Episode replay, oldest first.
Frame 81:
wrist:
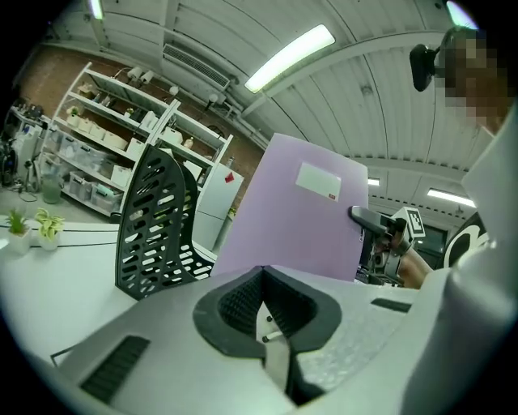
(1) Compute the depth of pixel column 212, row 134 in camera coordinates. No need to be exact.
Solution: 1.7 m
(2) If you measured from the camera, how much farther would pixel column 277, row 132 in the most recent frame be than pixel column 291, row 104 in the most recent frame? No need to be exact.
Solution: 1.0 m
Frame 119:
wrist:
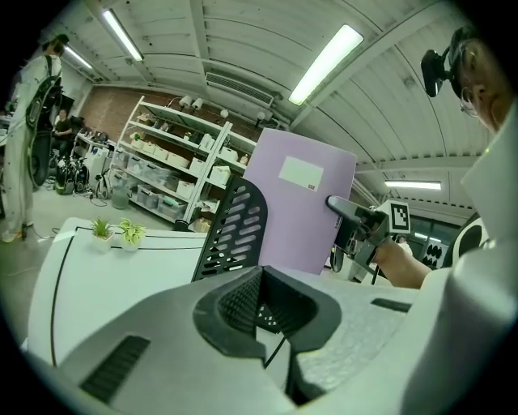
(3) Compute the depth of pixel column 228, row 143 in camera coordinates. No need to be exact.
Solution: 2.4 m
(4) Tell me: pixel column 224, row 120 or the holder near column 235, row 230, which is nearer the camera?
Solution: The holder near column 235, row 230
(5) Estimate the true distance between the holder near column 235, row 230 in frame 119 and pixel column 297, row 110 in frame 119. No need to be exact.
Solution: 2.7 m
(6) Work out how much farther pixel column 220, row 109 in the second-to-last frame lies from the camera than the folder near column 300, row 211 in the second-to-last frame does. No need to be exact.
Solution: 1.9 m
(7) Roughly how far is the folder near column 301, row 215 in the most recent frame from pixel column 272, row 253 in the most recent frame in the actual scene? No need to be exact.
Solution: 0.1 m
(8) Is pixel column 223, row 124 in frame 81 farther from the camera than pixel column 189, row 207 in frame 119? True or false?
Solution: True
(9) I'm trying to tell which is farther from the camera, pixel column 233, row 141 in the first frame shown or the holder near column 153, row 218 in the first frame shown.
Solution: Pixel column 233, row 141 in the first frame shown
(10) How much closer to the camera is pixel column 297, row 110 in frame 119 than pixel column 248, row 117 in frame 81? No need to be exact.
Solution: 0.5 m
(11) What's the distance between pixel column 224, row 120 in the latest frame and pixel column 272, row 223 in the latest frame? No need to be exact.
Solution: 3.0 m
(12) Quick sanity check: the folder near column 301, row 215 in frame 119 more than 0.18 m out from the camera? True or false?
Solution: True
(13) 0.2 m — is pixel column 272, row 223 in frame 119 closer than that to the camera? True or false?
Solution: False
